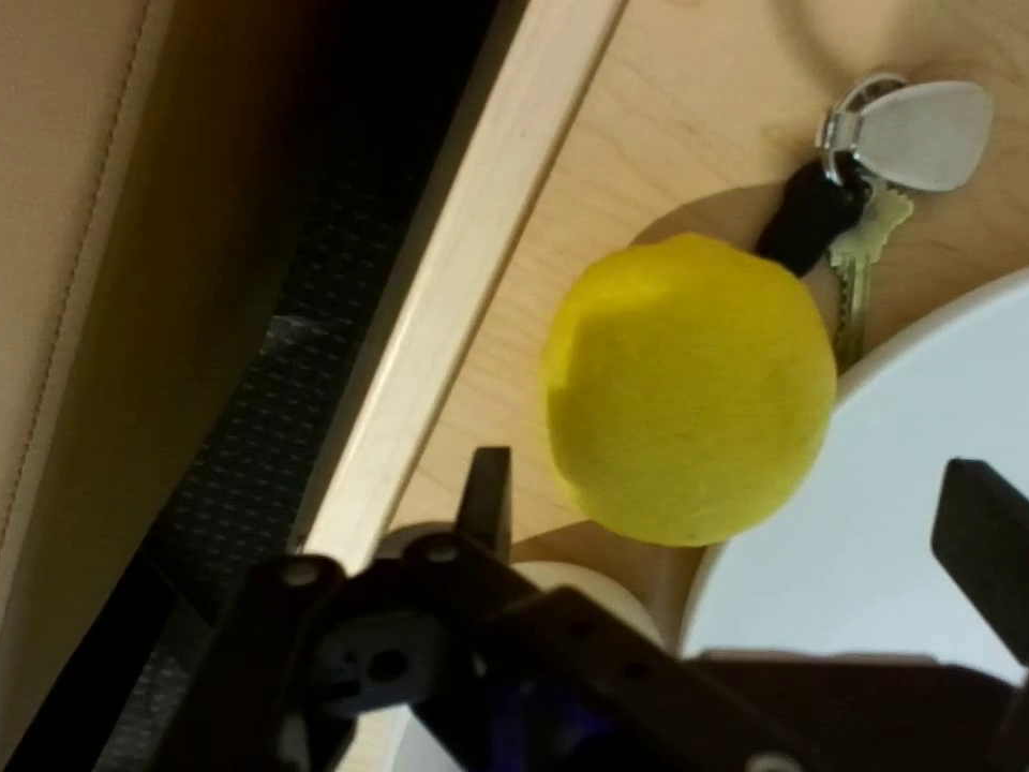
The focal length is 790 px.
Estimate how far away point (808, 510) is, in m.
0.234
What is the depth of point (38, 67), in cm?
18.8
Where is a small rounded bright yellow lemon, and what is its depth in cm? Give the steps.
Position in the image: (686, 360)
Edge pixels: (640, 540), (727, 244)
Span in pixels = √((727 - 640)² + (540 - 244)²) = 309 px
True span ≈ 7.2 cm
Distance = focal length · true span / span in pixels = 790 · 7.2 / 309 = 18.4 cm
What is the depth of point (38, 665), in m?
0.346
